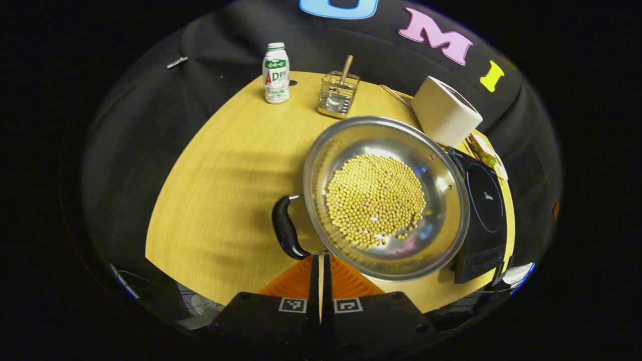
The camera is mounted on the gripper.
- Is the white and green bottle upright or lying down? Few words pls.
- Standing upright
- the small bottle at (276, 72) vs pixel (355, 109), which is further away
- The farther one is pixel (355, 109).
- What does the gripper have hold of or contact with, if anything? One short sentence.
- It looks to be at the rim of the metal pan, though I can't tell whether it's actually gripping it.
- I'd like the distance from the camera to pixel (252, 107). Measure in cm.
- 33.7 centimeters from the camera.
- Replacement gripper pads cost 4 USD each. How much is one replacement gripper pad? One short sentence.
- One replacement pad costs 4 USD.
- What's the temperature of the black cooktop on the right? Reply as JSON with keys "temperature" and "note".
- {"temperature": null, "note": "can't tell from a photo"}
